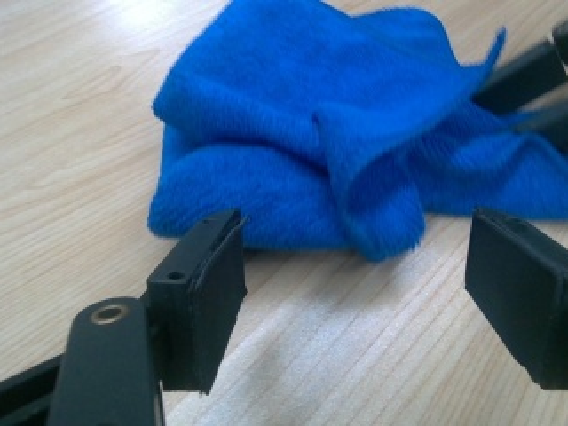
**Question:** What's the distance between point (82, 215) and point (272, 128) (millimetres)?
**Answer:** 100 millimetres

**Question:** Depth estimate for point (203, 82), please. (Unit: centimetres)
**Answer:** 13.9 centimetres

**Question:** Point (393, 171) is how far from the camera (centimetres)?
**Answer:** 14.2 centimetres

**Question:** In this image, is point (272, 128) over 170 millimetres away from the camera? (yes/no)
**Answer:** No

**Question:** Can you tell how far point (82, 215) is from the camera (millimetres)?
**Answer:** 174 millimetres

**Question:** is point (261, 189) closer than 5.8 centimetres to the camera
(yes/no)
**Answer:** No

